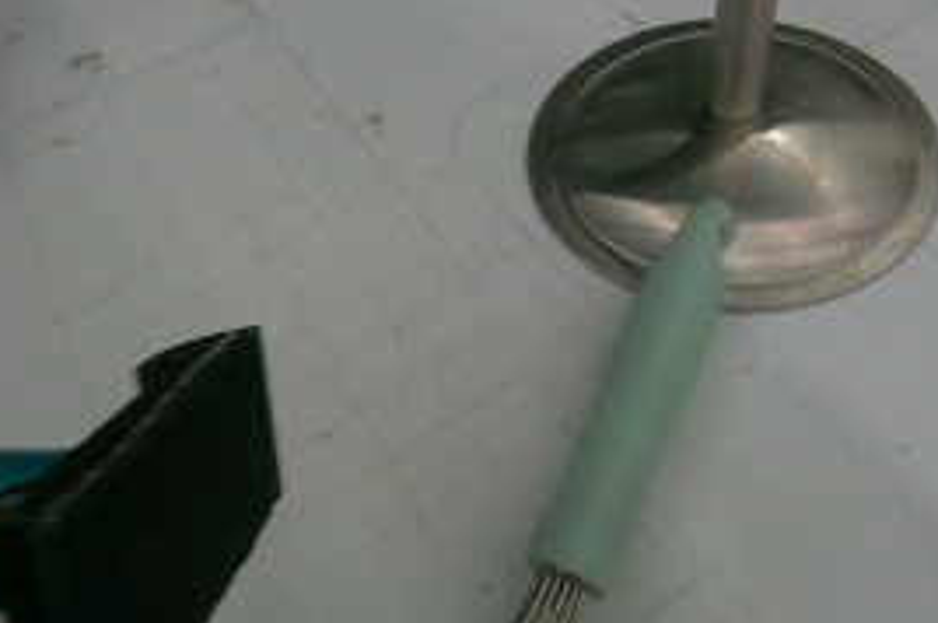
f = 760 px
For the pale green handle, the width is 20 millimeters.
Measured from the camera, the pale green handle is 206 millimeters away.
